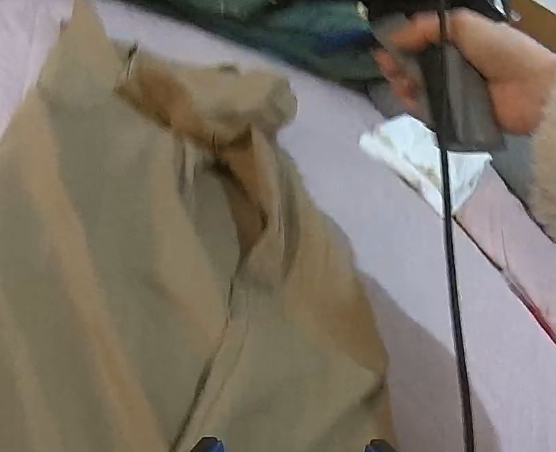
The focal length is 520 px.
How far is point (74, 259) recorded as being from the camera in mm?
209

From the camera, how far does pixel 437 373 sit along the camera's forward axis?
14.03 inches

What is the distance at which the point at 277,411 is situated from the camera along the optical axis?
0.208m

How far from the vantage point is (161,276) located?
24.2 cm

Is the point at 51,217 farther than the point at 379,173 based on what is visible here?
No

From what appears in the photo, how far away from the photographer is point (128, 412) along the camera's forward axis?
0.557 feet

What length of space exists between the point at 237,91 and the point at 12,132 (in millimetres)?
272

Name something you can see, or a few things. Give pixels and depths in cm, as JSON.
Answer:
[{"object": "plain tan cotton garment", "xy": [111, 289], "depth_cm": 21.1}]

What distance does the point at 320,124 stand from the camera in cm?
73.0

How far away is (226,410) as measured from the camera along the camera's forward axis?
0.192 meters

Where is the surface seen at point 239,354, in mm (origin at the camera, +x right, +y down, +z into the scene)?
(-17, 55, 218)

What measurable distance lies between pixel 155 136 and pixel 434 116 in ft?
0.614

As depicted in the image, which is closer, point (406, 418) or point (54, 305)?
point (54, 305)

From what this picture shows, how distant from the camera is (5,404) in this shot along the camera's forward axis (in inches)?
5.63

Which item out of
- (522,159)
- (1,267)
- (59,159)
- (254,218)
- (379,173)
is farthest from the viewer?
(522,159)

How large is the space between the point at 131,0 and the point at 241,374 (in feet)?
2.260

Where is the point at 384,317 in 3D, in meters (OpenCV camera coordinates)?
(0.079, 0.066, 0.375)

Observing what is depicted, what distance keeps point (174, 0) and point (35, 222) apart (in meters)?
0.623
